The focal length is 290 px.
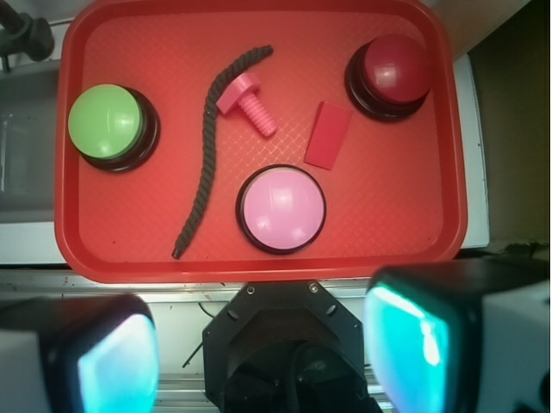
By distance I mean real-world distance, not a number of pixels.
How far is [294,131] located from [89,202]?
0.223m

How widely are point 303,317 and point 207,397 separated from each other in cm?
12.3

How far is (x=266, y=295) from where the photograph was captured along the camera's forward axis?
26.8cm

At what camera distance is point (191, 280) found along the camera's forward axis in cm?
27.4

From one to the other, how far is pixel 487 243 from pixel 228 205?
0.287 meters

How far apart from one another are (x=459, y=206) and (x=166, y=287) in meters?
0.305

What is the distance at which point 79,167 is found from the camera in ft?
0.943

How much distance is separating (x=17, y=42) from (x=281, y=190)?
1.032 feet

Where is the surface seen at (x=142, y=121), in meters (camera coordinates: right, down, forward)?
(-0.113, -0.085, 0.266)

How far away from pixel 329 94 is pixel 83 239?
11.62 inches

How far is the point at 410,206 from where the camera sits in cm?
29.0

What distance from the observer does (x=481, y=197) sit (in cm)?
30.0

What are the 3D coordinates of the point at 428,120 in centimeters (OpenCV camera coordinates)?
(17.9, -9.6, 29.5)

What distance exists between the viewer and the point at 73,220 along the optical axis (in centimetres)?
28.0

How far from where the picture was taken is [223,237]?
28.6cm

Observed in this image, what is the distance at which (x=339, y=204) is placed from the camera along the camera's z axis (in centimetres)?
28.9

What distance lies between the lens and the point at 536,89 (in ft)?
0.753

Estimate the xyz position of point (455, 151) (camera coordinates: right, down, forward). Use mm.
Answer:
(197, -61, 277)
